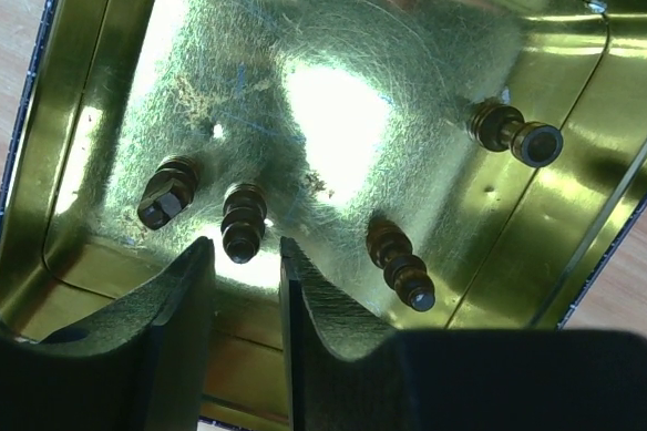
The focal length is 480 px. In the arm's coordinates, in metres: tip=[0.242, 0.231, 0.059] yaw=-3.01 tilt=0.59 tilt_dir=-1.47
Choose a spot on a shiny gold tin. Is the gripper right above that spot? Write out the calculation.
Shiny gold tin: at (290, 52)
Going straight down, the gripper lands at: (245, 250)
Offset right in the image ≈ 0.016 m
Offset up in the image ≈ 0.059 m
Image right, in the arm's axes = (cos(yaw), sin(yaw)) = (cos(-3.01), sin(-3.01)) = (-0.991, -0.131)
Image up, in the arm's axes = (-sin(yaw), cos(yaw)) = (0.131, -0.991)
Move = offset right × image right + offset up × image up = 0.016 × (-0.991, -0.131) + 0.059 × (0.131, -0.991) = (-0.008, -0.061) m
Target = tip + move = (0.242, 0.231) + (-0.008, -0.061) = (0.234, 0.170) m
Distance to move = √((-0.008)² + (-0.061)²) = 0.062 m
Lined up (within 0.02 m)? 0.062 ≥ 0.02, so no
